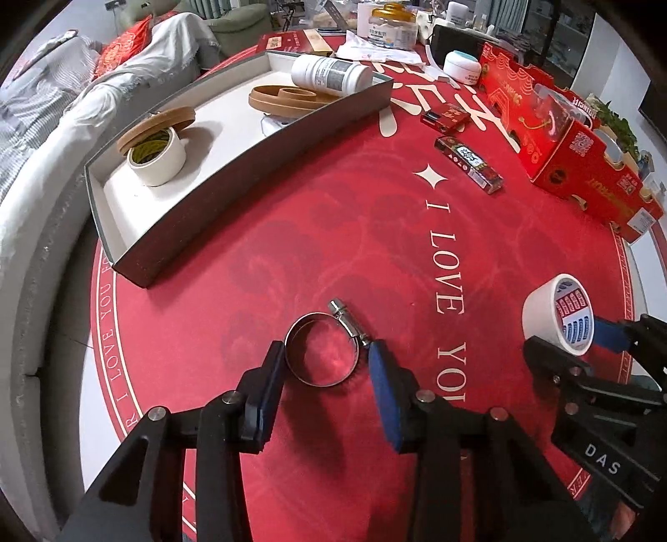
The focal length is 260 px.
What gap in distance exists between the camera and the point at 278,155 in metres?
0.166

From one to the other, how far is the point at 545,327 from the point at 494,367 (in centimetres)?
3.9

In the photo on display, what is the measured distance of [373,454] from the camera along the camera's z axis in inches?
4.21

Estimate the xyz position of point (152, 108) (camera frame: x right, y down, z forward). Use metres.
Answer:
(-0.206, -0.208, 0.195)

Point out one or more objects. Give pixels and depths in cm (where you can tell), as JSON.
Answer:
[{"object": "shiny metal hose clamp ring", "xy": [322, 355]}, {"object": "round red cloth", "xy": [333, 234], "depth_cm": 15.6}]

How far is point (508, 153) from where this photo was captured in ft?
0.653

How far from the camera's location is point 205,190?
0.448 feet

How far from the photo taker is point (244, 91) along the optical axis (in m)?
0.240

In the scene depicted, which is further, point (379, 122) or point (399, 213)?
point (379, 122)

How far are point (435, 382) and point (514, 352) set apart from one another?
0.059 m

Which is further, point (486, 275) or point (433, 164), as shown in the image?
point (433, 164)

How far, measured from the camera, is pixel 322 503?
9.6cm

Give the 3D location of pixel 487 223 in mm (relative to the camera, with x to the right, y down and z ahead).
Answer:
(119, -45, 160)

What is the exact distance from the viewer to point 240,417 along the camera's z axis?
67 millimetres

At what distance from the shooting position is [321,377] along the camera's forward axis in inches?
4.85

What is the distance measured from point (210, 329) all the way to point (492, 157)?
28.3cm

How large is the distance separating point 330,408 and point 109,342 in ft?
0.515
